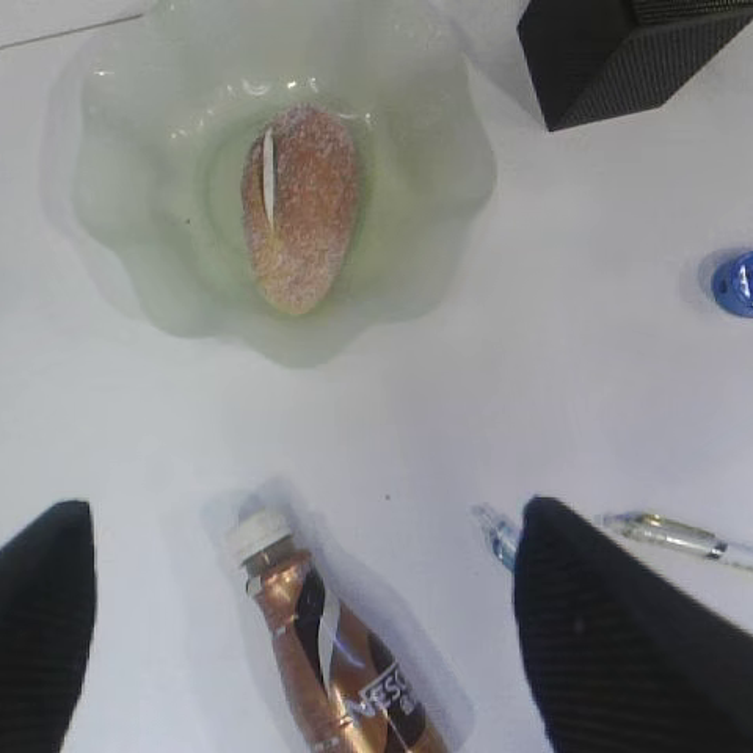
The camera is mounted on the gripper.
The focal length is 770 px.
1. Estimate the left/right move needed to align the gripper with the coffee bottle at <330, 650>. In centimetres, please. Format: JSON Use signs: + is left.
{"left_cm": -1.5}
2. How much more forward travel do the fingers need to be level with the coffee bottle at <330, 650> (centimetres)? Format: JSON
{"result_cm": 18.9}
